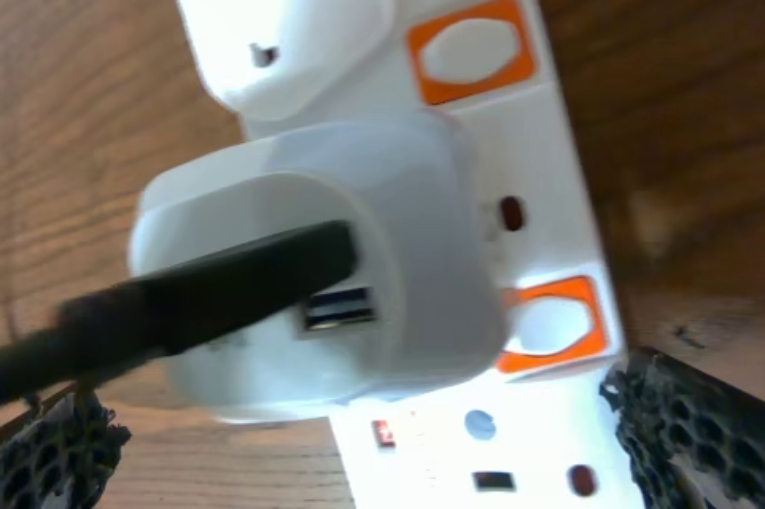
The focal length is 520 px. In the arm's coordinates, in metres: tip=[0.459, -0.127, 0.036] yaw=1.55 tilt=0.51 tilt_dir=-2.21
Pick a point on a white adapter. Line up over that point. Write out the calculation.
White adapter: pixel (388, 339)
Spot straight below the gripper: (342, 409)
Offset right in the image ~ 0.014 m
Offset up in the image ~ 0.020 m
Image right, in the arm's axes = (cos(yaw), sin(yaw)) = (cos(1.55), sin(1.55)) = (0.021, 1.000)
Image up, in the arm's axes = (-sin(yaw), cos(yaw)) = (-1.000, 0.021)
Move = offset right * image right + offset up * image up = 0.014 * (0.021, 1.000) + 0.020 * (-1.000, 0.021) = (-0.020, 0.014) m
Goal = tip + move = (0.459, -0.127) + (-0.020, 0.014) = (0.439, -0.113) m
Length of the move = sqrt((-0.020)**2 + 0.014**2) = 0.024 m
Lined up before the move (within 0.02 m)? 0.024 >= 0.02, so no
